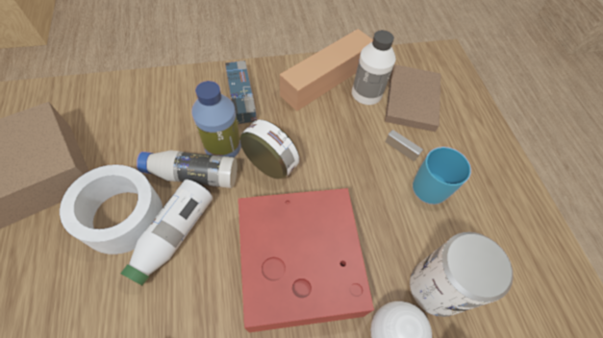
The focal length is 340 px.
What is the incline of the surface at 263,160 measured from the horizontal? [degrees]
90
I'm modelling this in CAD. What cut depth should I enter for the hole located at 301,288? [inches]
0.4
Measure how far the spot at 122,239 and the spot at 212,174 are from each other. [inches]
5.3
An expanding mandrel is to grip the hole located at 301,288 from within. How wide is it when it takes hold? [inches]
0.9
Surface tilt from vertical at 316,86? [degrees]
0
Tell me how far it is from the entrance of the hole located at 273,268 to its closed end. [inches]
0.2
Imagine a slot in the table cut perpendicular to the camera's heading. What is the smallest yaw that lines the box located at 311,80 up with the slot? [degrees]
41
